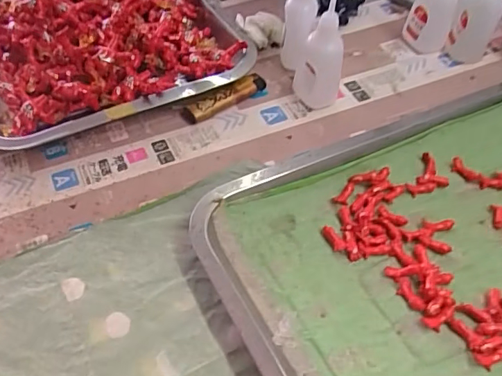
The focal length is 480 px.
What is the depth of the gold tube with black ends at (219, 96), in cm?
43.2
